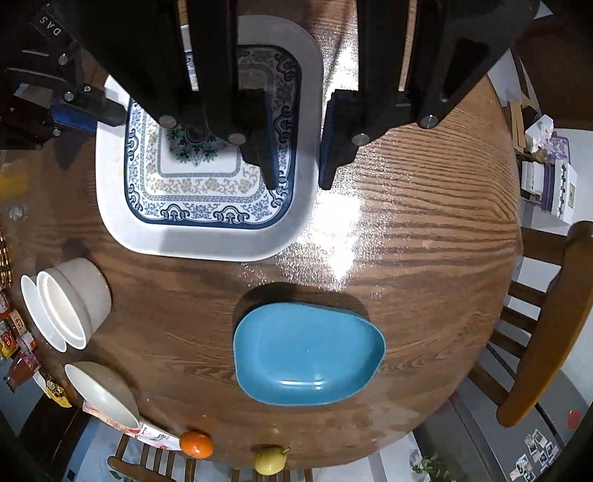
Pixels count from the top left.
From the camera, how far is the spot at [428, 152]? 14.8 centimetres
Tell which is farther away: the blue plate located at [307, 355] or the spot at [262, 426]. The spot at [262, 426]
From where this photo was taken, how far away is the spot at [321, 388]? 20.2 centimetres
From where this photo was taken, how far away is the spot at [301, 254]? 16.9 centimetres
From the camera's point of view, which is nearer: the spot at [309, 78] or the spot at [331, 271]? The spot at [309, 78]
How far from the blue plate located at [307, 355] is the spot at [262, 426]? 18.1 centimetres
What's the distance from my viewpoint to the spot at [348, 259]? 17.2 centimetres
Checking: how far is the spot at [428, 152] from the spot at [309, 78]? 10.7 centimetres
